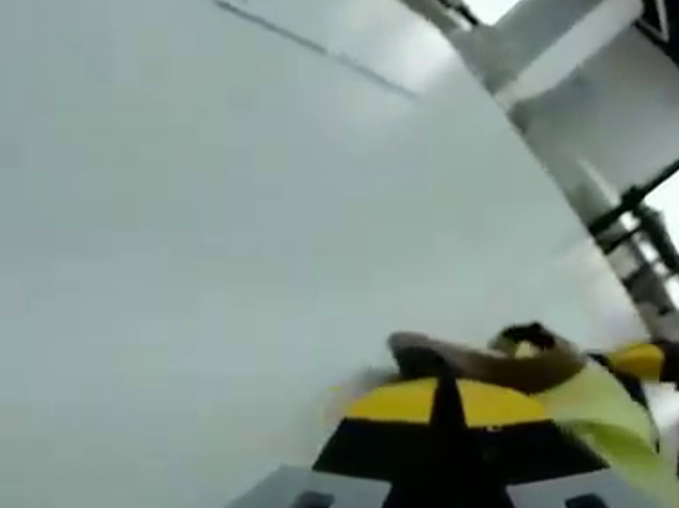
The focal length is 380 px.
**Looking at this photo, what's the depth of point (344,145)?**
27.2 cm

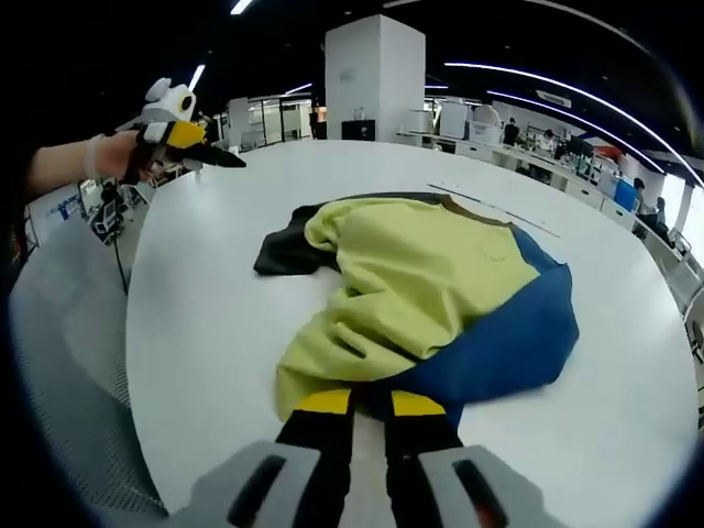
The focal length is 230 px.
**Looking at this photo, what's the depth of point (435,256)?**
16.0 cm

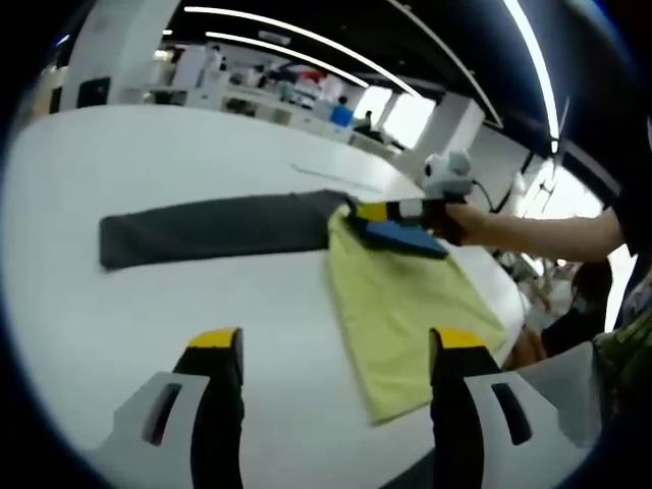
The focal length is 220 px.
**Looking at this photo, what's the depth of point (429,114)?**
443.0 cm

